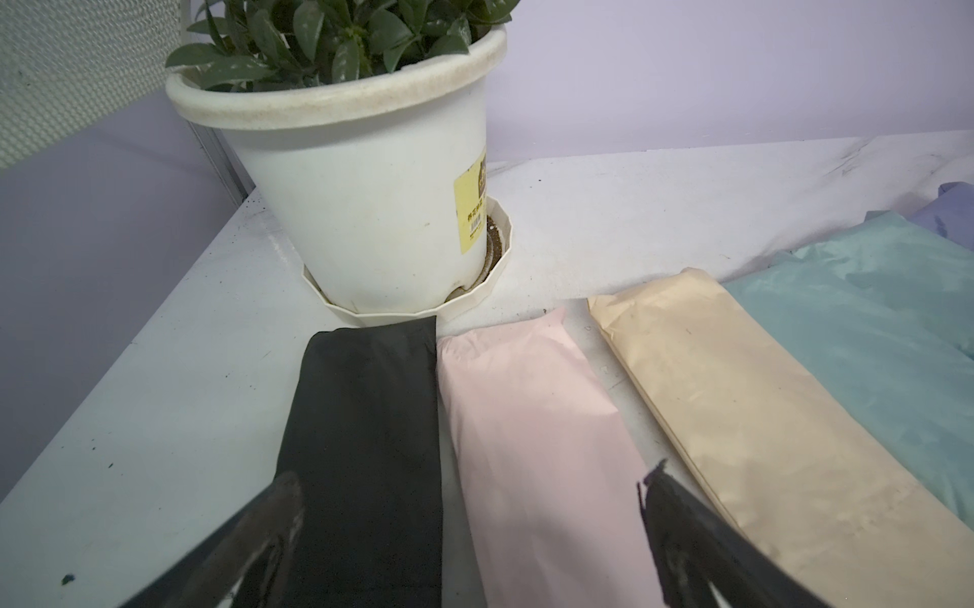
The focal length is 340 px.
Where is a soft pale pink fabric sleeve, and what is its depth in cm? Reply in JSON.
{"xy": [553, 467], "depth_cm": 15.4}
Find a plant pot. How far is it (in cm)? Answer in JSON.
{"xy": [363, 155], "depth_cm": 14.2}
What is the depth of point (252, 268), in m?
0.292
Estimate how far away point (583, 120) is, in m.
0.395
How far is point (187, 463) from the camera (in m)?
0.185
